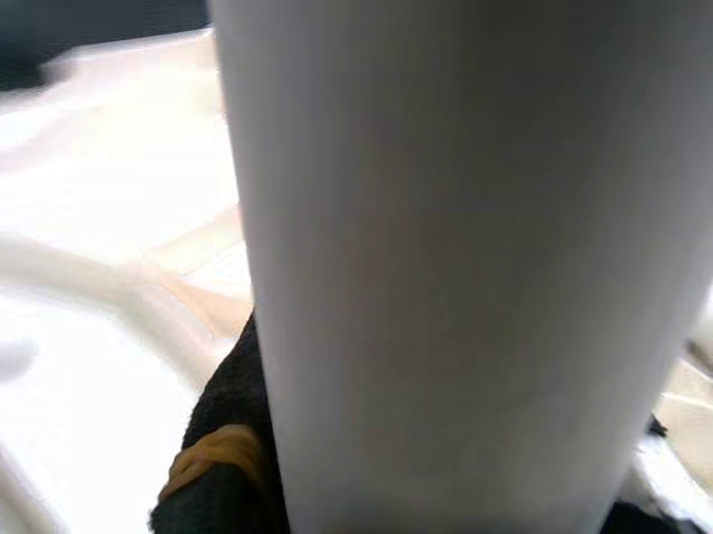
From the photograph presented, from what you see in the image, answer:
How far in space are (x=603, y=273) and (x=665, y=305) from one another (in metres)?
0.012

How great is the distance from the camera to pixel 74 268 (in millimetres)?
200

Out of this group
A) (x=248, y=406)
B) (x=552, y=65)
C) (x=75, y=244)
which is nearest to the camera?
(x=552, y=65)

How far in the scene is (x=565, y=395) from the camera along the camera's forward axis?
54 millimetres

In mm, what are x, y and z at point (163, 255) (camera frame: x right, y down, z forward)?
(-93, -4, 216)

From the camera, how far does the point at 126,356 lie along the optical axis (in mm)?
184

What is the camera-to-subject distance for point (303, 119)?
4.6cm

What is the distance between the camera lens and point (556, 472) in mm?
61

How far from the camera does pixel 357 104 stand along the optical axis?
4.3cm

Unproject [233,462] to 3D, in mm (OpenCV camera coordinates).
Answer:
(-17, 27, 61)

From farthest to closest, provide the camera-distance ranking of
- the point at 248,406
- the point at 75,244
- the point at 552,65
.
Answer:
the point at 75,244
the point at 248,406
the point at 552,65

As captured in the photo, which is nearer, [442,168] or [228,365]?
[442,168]

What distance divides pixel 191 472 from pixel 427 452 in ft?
0.104

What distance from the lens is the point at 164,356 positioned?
0.622 feet

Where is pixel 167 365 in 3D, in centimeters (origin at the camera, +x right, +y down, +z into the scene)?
(-7.9, 4.3, 18.7)

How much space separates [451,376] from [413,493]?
0.021 metres

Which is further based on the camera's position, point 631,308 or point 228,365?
point 228,365

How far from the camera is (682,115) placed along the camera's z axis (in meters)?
0.042

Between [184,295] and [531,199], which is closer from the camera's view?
[531,199]

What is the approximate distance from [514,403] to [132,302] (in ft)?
0.624

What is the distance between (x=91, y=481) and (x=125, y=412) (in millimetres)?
25

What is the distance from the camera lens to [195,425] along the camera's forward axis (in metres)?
0.066

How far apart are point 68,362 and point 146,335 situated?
30mm
